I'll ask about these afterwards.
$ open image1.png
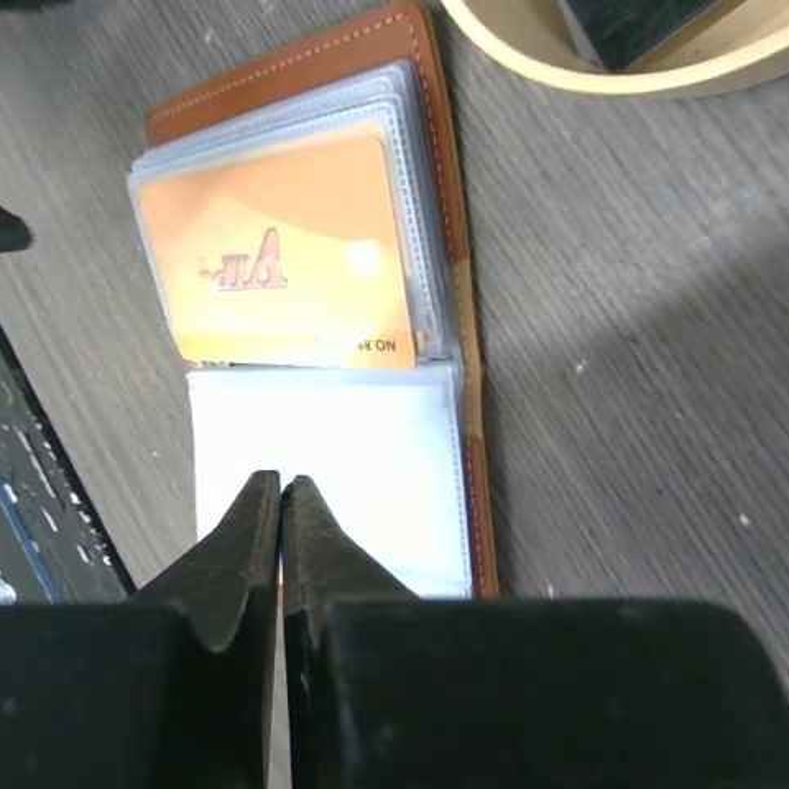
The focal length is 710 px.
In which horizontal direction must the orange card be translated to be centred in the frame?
right
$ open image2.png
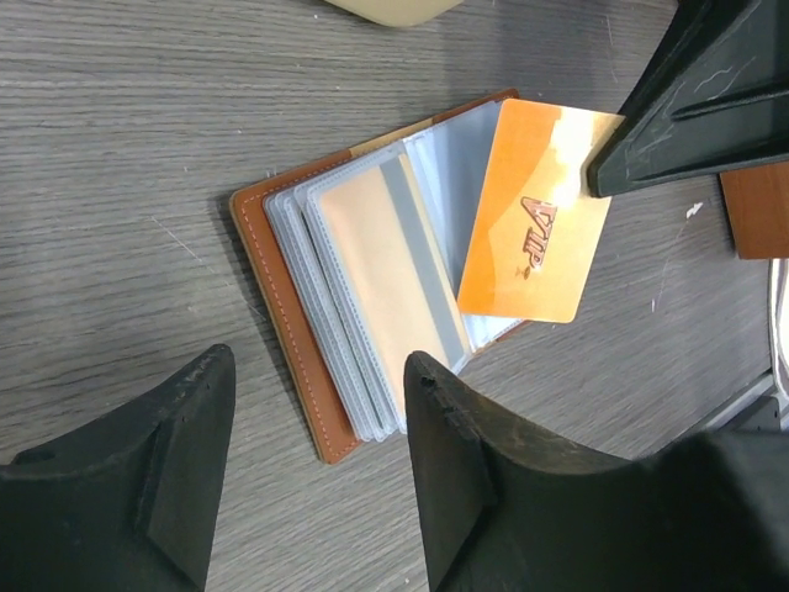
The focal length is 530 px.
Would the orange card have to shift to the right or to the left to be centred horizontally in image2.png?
left
